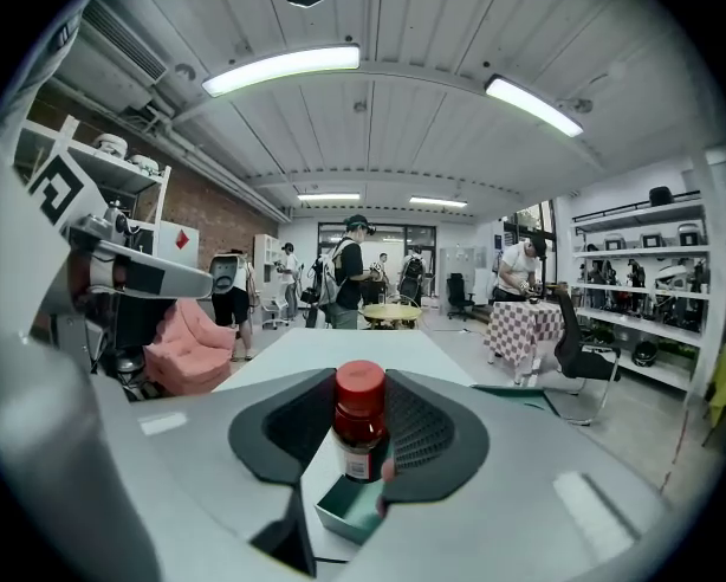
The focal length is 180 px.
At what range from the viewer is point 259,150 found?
6.861 feet

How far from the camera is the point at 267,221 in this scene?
420.1cm

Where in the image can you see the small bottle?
(361, 425)

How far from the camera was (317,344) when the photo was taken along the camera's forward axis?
65.3cm

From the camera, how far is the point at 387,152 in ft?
7.539

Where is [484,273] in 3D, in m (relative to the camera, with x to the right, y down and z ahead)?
(3.467, -0.476, 4.534)

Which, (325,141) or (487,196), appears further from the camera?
(487,196)

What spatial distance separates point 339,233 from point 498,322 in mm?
4070

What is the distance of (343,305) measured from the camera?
1468 millimetres

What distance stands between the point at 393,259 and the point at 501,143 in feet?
11.368

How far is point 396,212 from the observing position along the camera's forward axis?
15.058ft

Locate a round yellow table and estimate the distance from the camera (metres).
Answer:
[391, 312], 1.612 metres

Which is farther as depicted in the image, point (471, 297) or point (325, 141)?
point (471, 297)

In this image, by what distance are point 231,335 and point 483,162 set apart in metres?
3.996

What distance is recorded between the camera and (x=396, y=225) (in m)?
4.631

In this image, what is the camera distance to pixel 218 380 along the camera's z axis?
1.064 m

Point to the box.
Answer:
(351, 511)

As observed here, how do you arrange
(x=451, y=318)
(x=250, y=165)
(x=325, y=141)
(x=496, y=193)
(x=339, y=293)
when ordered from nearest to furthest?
(x=339, y=293) → (x=325, y=141) → (x=250, y=165) → (x=496, y=193) → (x=451, y=318)

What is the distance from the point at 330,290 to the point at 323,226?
3704 millimetres

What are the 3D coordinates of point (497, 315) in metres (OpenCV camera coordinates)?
(1.606, 0.299, 1.845)
